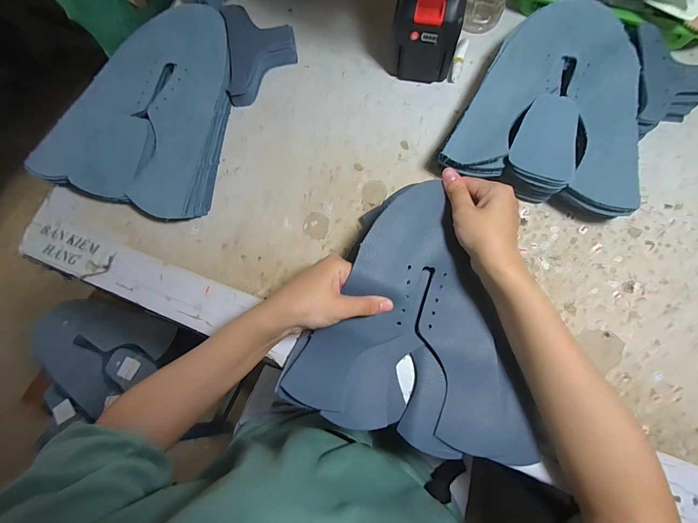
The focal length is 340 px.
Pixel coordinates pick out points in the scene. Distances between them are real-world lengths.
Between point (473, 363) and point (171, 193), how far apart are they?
1.256ft

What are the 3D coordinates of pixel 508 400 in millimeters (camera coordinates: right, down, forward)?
(156, 136, 332)

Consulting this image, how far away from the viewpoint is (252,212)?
16.07 inches

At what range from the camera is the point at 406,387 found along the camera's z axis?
1.133 feet

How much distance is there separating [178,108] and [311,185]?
19.4 centimetres

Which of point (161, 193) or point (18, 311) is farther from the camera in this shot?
point (18, 311)

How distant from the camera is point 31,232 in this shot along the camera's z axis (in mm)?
418

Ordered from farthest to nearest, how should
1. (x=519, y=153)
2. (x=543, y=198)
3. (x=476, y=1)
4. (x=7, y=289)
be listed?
(x=7, y=289) > (x=476, y=1) > (x=543, y=198) > (x=519, y=153)

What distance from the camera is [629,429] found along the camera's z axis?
10.39 inches

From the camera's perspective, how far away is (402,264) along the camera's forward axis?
0.329m

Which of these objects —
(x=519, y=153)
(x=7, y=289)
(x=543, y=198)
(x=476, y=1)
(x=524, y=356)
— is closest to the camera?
(x=524, y=356)

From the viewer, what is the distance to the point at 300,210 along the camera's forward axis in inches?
16.01

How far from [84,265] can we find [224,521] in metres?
0.347

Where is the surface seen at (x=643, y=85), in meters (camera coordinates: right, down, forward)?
(0.320, -0.192, 0.369)

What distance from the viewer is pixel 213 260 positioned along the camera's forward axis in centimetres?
39.5

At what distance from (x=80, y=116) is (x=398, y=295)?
447mm

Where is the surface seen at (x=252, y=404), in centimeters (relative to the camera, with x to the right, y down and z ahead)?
(-15.3, 22.8, 53.8)

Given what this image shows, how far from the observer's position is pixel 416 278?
333 mm

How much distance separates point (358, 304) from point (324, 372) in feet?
0.278

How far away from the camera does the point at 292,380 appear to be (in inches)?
13.43

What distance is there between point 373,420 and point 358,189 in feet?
0.839

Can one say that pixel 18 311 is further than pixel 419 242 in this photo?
Yes

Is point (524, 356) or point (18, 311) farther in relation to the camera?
point (18, 311)
